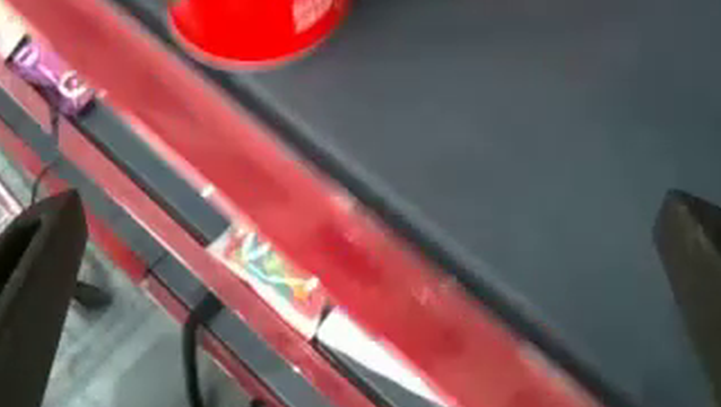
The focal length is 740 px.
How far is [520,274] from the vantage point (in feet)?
0.71

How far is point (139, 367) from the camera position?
3.673ft

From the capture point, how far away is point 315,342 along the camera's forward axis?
64.2 cm

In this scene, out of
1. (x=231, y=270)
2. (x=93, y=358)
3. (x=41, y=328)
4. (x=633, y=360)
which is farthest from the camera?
(x=93, y=358)

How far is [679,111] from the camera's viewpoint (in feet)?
0.79

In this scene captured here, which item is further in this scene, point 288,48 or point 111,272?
point 111,272

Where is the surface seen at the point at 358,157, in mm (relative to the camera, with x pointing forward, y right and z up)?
(233, -1, 14)

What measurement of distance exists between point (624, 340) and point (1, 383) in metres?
0.17

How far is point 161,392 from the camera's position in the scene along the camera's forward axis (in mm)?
1098

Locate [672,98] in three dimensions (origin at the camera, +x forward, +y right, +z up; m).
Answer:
(0.241, 0.098, 0.032)

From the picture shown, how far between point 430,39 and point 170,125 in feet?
0.32

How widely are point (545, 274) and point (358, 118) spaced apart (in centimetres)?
7.6

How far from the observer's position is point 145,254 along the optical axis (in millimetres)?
1123

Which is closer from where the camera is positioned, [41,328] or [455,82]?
[41,328]

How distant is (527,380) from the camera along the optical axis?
0.21 meters

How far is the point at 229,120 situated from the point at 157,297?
90.8 cm

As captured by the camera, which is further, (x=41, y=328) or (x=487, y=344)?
(x=487, y=344)

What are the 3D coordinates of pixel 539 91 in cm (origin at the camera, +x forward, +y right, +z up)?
(24.4, 5.7, 3.5)

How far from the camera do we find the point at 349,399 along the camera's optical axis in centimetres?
63.6

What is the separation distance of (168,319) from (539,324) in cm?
99.6

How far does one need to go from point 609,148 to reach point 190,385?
0.93 m

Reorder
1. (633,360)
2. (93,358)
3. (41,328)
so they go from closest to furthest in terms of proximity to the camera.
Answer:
(41,328) → (633,360) → (93,358)

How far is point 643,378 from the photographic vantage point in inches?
7.95
